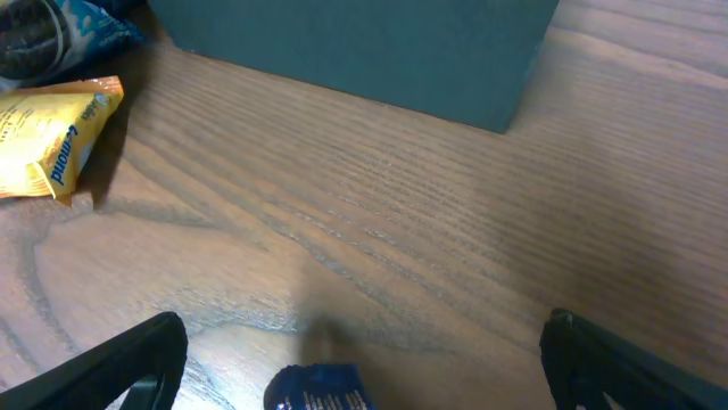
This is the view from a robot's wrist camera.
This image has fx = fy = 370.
Q1. Figure out the three-component gripper-frame offset to the small blue packet at (320, 386). Roughly is fine. Reply in plain English.
A1. Head 1 cm left, 3 cm down and 1 cm forward.

Q2. How far is the small yellow packet at (54, 115) laterally from where the fingertips are? Roughly is fine. Reply in plain English.
A2. 15 cm left.

Q3. Approach-axis distance from fingertips to the small yellow packet at (54, 115), please. Roughly is fine. Reply in plain English.
A3. That'd be 10 cm.

